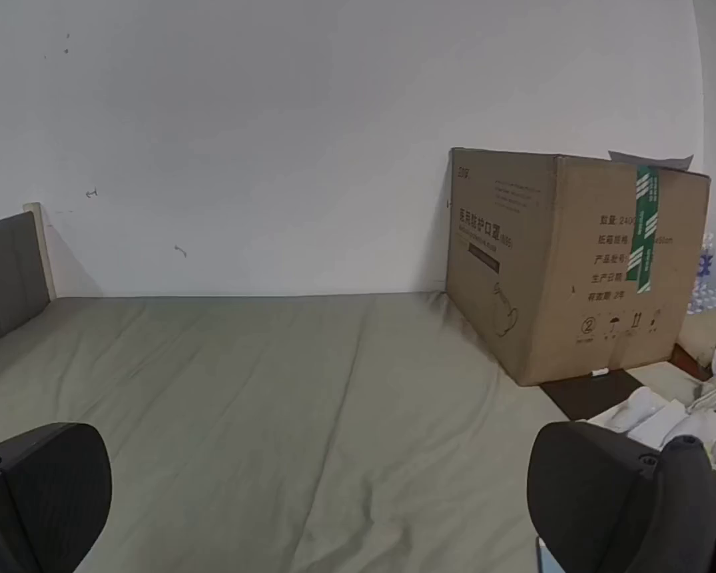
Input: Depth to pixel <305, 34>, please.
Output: Roughly 99.4 centimeters
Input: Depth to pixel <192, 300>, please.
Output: Roughly 119.6 centimeters
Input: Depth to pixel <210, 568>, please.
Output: Roughly 37.6 centimeters
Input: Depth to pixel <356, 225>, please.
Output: Roughly 123.3 centimeters
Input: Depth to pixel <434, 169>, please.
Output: Roughly 119.9 centimeters
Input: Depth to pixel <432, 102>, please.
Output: Roughly 111.8 centimeters
